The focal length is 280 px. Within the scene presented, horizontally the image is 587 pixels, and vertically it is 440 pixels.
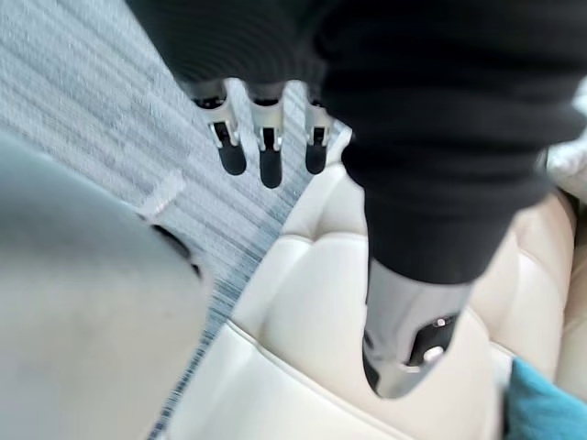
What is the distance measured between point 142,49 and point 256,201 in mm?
389

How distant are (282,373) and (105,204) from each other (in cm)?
29.9

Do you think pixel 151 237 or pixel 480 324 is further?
pixel 480 324

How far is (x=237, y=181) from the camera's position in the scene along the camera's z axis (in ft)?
2.18

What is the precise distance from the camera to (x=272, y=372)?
1.085 ft

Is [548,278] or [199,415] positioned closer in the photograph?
[199,415]

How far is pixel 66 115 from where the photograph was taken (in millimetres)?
502

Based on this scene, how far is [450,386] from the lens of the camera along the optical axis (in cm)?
35.7

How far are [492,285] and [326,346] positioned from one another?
309 mm

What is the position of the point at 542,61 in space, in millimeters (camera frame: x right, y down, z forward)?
(36, -24, 41)

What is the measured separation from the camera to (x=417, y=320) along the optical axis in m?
0.07

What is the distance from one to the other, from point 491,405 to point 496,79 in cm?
52.4

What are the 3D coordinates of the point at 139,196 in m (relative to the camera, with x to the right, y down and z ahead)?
(-0.319, -0.061, 0.551)

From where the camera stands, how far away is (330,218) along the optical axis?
446mm

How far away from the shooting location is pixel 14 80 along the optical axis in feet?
1.53

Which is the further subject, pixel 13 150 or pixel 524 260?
pixel 524 260

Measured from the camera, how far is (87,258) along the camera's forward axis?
0.07m
